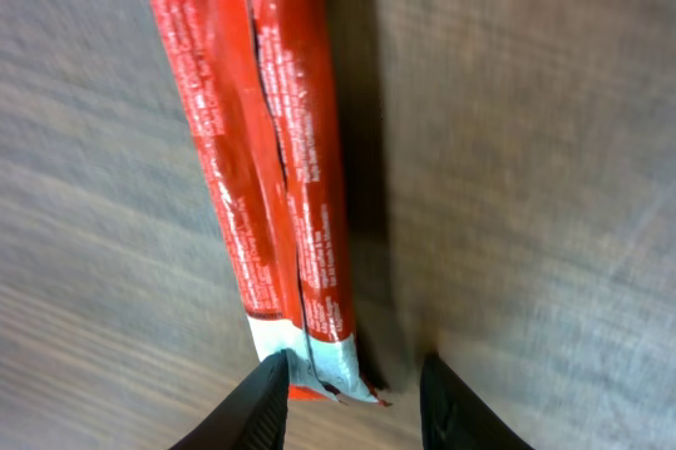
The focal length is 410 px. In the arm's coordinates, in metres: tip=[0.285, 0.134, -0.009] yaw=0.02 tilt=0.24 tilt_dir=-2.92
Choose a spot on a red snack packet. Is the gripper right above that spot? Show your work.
Red snack packet: at (246, 45)
Where the gripper would land: (353, 373)
Offset right in the picture ≈ -0.017 m
Offset up in the picture ≈ 0.070 m
Picture right, in the arm's axes = (cos(yaw), sin(yaw)) = (cos(0.02), sin(0.02)) = (1.000, 0.020)
Picture up, in the arm's axes = (-sin(yaw), cos(yaw)) = (-0.020, 1.000)
Move = offset right × picture right + offset up × picture up = -0.017 × (1.000, 0.020) + 0.070 × (-0.020, 1.000) = (-0.018, 0.070) m
New position = tip + move = (0.285, 0.134) + (-0.018, 0.070) = (0.267, 0.204) m
Distance to move = √((-0.018)² + 0.070²) = 0.072 m
Lined up (within 0.02 m)? 0.072 ≥ 0.02, so no
